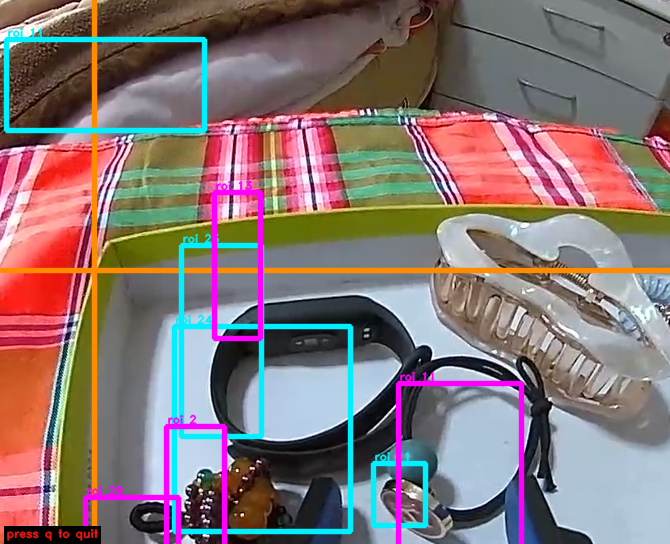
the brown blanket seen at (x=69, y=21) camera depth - 36.1cm
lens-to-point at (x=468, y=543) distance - 11.7cm
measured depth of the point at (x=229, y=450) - 12.8cm
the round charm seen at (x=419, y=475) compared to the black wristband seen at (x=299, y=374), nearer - the round charm
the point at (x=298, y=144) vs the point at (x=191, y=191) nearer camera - the point at (x=191, y=191)
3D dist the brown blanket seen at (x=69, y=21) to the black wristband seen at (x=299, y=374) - 41.4cm
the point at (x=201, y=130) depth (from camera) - 26.2cm
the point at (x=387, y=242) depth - 17.6cm
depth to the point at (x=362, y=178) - 23.0cm
